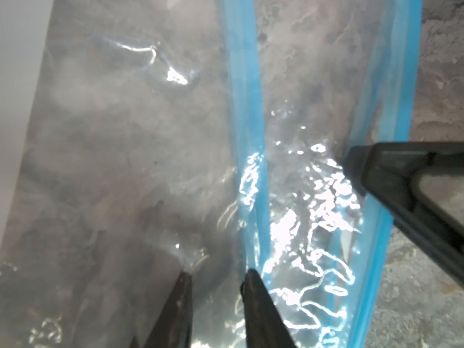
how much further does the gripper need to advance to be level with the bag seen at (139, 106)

About 0.022 m

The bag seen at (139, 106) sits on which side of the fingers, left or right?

Left

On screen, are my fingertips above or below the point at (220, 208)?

Below

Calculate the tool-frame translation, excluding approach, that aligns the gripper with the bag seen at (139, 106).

Left 0.029 m; up 0.058 m

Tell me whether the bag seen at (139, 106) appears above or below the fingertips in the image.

Above

